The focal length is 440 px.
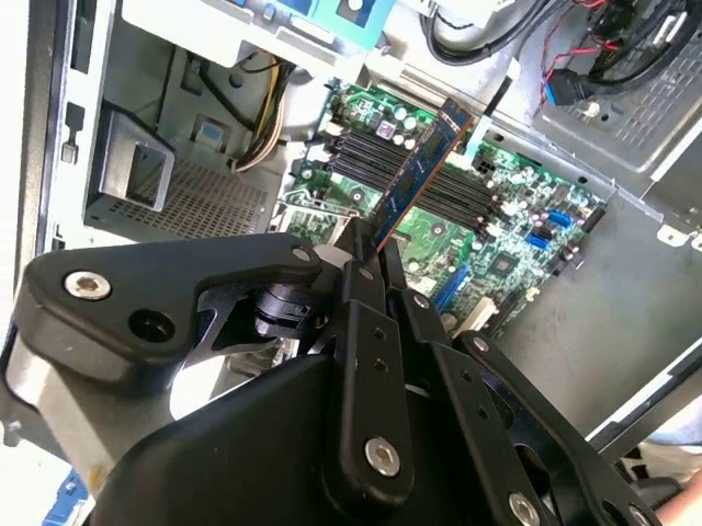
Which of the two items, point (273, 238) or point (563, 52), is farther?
point (563, 52)

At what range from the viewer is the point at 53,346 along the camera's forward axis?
2.52 inches

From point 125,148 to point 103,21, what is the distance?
0.048 m

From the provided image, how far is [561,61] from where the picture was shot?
0.989 feet

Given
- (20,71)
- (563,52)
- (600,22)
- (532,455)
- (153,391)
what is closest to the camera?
(153,391)

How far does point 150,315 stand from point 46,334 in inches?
0.57

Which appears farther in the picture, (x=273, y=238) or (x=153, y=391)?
(x=273, y=238)

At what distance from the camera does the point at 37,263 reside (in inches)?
2.65

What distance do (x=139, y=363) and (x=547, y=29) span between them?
1.109 feet

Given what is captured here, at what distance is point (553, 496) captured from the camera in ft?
0.295

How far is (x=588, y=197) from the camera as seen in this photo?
0.355 m

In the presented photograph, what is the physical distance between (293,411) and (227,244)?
43 millimetres

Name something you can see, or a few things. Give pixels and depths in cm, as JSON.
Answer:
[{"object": "green motherboard", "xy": [516, 204], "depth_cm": 35.2}, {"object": "ram", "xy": [423, 162], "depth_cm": 14.7}]

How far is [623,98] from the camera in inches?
9.67

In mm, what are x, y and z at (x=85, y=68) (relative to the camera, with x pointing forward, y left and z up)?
(155, 96, 70)

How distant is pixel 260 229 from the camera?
263 mm

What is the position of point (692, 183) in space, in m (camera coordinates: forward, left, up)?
(0.207, -0.166, 0.038)

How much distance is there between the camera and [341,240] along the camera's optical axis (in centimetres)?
15.2
